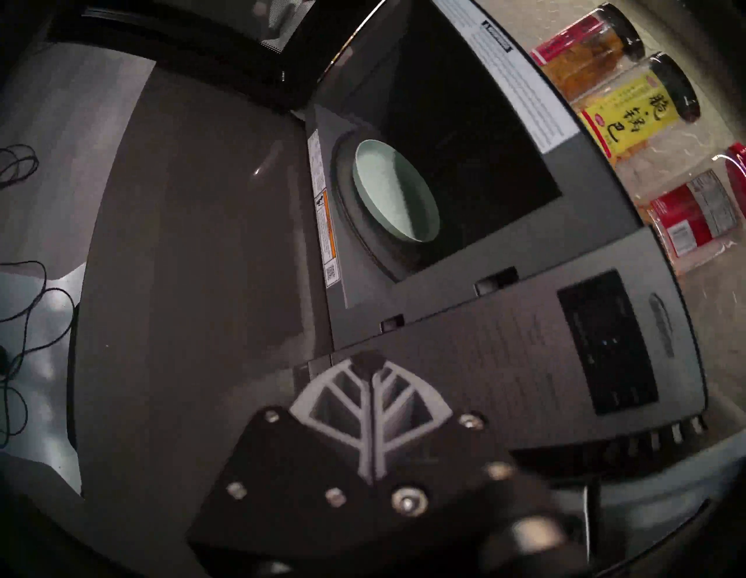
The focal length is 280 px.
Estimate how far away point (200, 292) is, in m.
0.262
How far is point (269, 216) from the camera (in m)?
0.348
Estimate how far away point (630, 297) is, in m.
0.108
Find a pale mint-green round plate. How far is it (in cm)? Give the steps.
Pixel: (392, 189)
Opposite edges: (357, 147), (432, 239)
Apparent size = √((432 - 357)² + (239 - 147)²) = 119 px
Actual size ≈ 18.0 cm
Distance from the camera = focal length × actual size / apparent size = 280 × 18.0 / 119 = 42.4 cm
